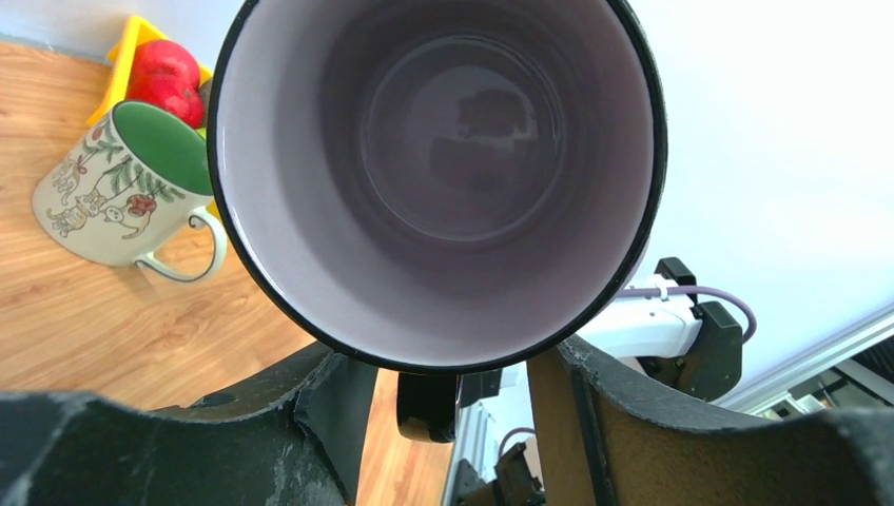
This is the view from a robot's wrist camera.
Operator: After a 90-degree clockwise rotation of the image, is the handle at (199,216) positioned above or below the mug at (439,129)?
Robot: above
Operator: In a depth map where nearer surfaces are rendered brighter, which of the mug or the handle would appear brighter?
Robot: the mug
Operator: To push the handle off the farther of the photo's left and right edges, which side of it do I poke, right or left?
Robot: left
